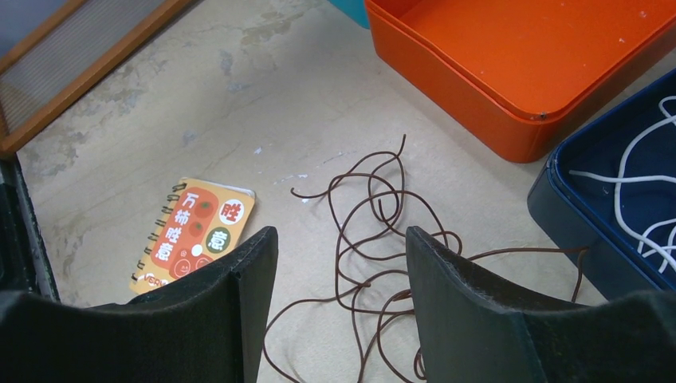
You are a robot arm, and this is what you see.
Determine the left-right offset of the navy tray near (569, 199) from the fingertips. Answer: 12.0 cm right
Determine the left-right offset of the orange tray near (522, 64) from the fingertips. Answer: 14.4 cm right
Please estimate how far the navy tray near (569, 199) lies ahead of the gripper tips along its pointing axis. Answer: around 3.0 cm
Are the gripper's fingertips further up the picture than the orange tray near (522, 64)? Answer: no
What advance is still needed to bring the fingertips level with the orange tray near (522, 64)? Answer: around 17.3 cm
